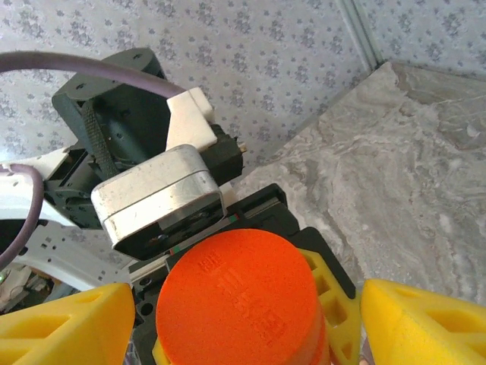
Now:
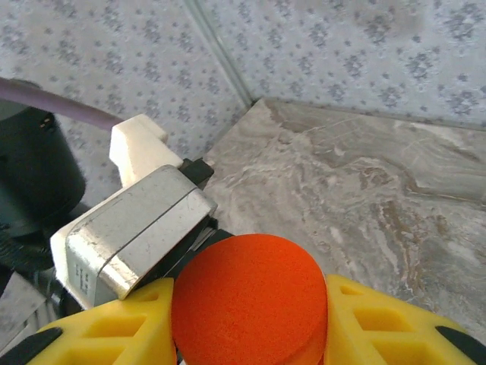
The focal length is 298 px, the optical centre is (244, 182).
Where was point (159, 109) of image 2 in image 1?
[278, 69]
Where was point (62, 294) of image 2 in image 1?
moved
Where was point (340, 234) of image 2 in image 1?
[450, 223]
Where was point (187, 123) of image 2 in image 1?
[304, 84]
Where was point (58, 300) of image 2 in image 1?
moved
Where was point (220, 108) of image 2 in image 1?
[340, 69]
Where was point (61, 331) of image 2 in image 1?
on the gripper
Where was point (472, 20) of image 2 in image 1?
out of view
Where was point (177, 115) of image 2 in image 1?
[295, 76]
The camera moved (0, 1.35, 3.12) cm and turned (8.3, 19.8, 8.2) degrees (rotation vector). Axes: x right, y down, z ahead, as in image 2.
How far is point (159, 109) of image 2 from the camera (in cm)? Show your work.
In image 1: (278, 69)
Lens distortion: small
Corrected for the turn = (278, 69) rotated by (-8.3, -19.8, -8.2) degrees = (161, 118)
Disparity in y = 118 − 109 = 9 px, too small to triangulate
Estimated depth ≈ 74.3 cm
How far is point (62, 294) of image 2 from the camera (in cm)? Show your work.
In image 1: it moved, so can't triangulate
Estimated depth ≈ 15.5 cm
